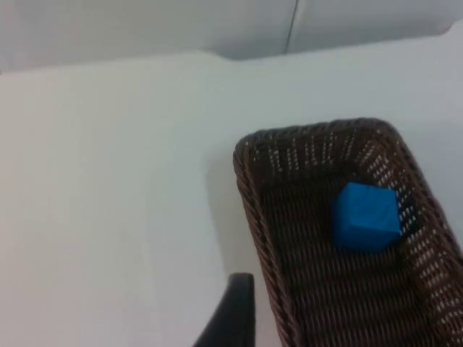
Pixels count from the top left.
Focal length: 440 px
### How wide does the blue cube measure?
approximately 7 centimetres

### how far apart the blue cube at (x=365, y=215) and the basket at (x=249, y=189)
approximately 11 centimetres

